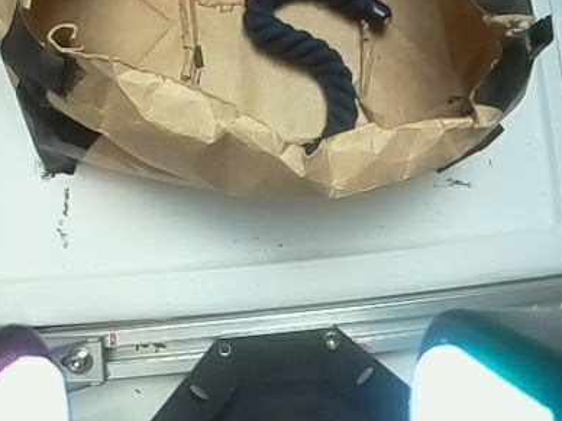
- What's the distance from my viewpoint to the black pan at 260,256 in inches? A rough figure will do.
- not in view
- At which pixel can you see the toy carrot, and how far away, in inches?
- no toy carrot in this image
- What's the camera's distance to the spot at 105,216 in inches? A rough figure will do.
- 12 inches
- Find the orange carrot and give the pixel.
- no orange carrot in this image
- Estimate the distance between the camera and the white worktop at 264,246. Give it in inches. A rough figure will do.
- 12 inches
